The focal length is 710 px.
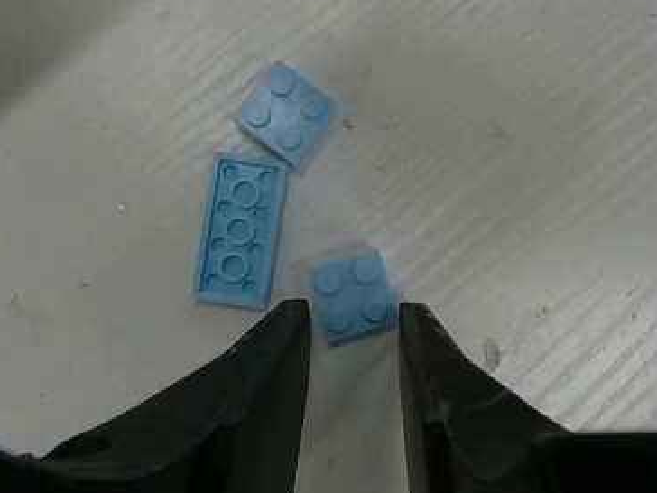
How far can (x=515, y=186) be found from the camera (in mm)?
156

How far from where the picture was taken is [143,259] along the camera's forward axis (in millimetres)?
158

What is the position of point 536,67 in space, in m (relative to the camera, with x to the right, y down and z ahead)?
(0.047, -0.041, 0.156)

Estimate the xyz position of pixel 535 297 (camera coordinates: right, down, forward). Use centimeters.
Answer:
(4.6, 1.1, 15.5)

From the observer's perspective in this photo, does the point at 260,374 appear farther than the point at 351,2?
No

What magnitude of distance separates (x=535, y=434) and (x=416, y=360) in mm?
35

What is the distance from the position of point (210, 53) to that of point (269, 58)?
0.01 meters

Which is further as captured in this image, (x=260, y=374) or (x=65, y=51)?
(x=65, y=51)

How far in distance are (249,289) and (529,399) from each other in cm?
6.7

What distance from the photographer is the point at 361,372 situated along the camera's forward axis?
156mm

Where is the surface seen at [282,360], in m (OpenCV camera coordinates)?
(-0.007, 0.018, 0.114)

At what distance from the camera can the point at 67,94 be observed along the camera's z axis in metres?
0.16

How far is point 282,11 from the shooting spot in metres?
0.16

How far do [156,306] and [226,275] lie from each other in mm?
17

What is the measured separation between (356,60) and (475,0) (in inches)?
1.20

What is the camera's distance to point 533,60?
0.513 feet

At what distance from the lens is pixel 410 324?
0.434 ft

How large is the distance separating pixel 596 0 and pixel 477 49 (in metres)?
0.03

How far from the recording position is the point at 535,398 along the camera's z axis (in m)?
0.15

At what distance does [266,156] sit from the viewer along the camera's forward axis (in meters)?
0.16
